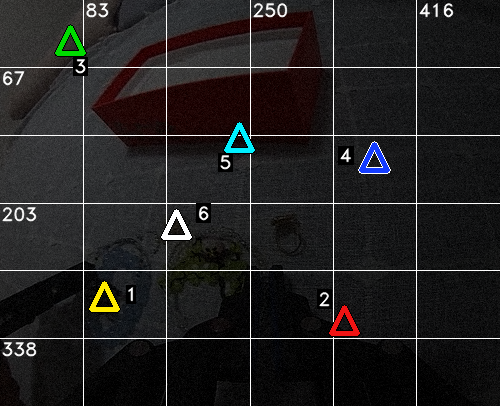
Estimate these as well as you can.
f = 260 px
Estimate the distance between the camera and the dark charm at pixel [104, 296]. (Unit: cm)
15.2cm.
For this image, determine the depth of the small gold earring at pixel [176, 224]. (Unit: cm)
16.9cm.
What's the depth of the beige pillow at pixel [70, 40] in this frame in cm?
59.3cm.
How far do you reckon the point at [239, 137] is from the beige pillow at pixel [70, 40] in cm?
88.9cm.
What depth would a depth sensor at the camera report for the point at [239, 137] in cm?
17.8cm.
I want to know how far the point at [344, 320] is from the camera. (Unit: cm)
10.5cm.
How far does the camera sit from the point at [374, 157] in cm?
14.0cm.
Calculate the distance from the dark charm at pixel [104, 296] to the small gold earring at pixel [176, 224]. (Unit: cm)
7.5cm.
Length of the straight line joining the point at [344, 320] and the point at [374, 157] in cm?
9.4cm.
